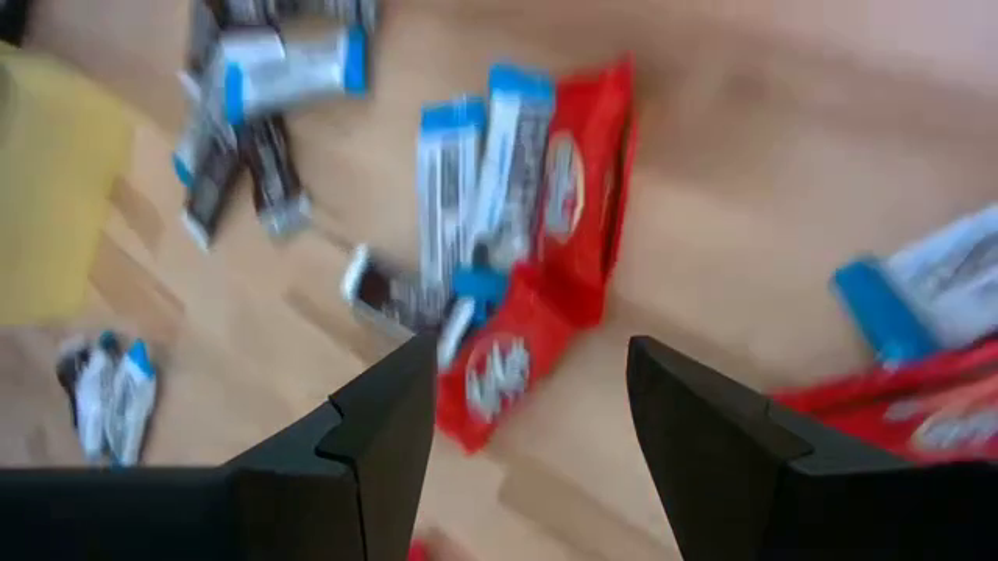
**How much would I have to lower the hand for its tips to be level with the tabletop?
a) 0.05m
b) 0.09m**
b

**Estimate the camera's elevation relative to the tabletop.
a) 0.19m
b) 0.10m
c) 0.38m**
a

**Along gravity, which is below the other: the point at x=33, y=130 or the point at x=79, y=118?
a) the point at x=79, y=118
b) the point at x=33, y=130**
a

